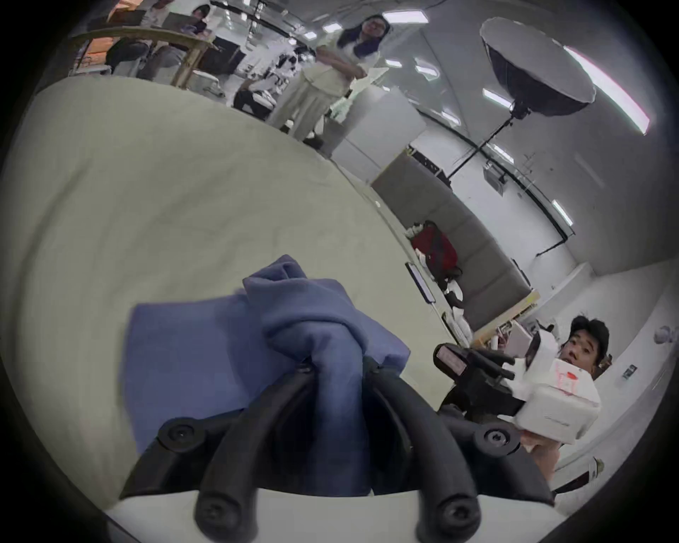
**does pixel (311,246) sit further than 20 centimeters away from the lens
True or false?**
True.

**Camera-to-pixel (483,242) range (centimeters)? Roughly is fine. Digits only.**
80

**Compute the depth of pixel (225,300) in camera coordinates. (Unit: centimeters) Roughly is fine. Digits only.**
15

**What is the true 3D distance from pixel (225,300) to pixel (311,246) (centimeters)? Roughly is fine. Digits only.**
19

